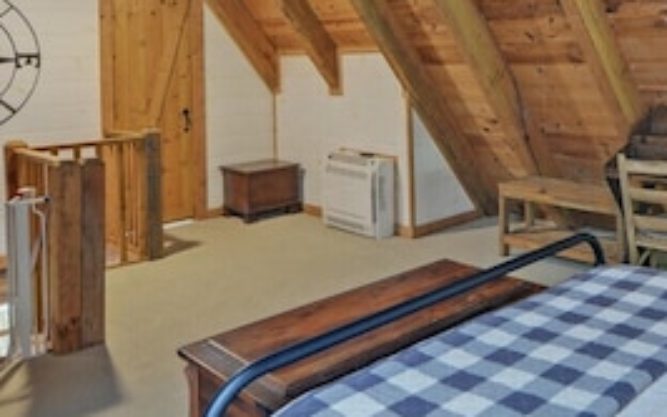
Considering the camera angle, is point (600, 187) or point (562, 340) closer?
point (562, 340)

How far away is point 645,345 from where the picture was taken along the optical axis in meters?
1.69

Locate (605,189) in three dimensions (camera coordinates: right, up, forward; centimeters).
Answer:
(174, 10, 413)

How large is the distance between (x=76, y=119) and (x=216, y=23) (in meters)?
1.37

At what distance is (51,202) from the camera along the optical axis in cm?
366

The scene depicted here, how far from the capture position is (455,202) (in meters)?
5.62

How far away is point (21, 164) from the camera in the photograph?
15.8ft

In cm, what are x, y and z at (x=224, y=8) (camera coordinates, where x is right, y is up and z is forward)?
(-90, 176, 613)

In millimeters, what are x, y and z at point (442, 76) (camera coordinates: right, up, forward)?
(789, 936, 4763)

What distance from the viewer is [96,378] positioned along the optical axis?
11.3 ft

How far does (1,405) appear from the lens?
3.25 metres

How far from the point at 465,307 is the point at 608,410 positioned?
915 millimetres

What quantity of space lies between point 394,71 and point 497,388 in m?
3.60

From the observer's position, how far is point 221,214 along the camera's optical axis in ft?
21.5

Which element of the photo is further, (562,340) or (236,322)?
(236,322)

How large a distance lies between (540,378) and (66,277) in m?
2.69

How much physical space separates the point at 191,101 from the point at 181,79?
8.3 inches

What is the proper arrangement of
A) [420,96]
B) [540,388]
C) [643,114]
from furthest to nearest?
1. [420,96]
2. [643,114]
3. [540,388]

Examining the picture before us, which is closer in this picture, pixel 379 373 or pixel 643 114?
pixel 379 373

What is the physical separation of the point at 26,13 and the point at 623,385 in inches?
208

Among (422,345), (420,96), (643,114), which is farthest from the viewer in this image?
(420,96)

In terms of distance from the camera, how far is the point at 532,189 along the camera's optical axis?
4319mm

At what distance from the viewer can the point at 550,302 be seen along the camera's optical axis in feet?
6.74
